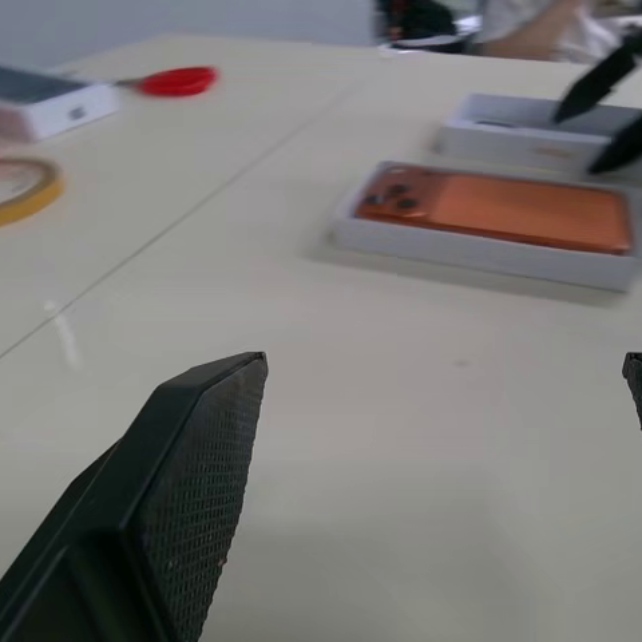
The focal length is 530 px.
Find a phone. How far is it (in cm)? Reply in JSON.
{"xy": [553, 214], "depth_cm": 31.0}
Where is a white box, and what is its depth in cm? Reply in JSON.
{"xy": [491, 254], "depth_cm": 29.3}
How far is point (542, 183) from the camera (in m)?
0.344
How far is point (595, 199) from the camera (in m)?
0.327
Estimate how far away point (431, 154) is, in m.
0.433
